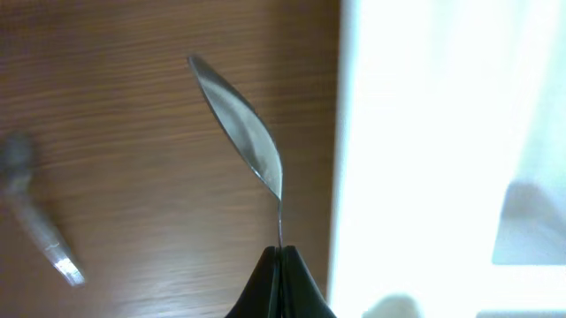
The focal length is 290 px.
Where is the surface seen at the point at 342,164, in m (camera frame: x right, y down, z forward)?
(0.043, 0.004, 0.213)

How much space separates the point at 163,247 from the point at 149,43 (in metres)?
0.154

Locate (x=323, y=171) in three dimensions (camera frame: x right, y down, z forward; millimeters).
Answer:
(29, 9, 215)

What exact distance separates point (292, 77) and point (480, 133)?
0.144 meters

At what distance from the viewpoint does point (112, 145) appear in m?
0.207

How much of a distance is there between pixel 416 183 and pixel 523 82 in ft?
0.330

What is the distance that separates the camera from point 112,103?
199 millimetres

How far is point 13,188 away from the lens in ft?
0.705

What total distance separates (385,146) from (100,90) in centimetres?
20.5

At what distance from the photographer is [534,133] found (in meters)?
0.206

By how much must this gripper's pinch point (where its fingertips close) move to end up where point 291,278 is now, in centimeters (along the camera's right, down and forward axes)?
(0.3, -0.5, -2.6)

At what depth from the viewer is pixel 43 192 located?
0.216 metres

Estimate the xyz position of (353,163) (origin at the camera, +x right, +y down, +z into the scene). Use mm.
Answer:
(51, 3, 213)

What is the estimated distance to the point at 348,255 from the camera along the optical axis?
0.771 ft

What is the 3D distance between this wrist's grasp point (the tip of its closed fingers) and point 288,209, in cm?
12.8

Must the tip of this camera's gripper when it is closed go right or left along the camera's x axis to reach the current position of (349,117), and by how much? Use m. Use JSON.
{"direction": "right", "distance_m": 0.047}

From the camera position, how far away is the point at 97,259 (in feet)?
0.765

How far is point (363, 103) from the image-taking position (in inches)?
7.92

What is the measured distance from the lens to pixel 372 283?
0.243 m

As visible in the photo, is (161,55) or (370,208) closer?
(161,55)

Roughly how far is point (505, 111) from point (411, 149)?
0.234ft

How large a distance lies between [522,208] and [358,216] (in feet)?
0.416

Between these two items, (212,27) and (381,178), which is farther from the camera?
(381,178)

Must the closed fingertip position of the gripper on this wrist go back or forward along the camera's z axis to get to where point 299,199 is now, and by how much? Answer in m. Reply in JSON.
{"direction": "forward", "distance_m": 0.126}
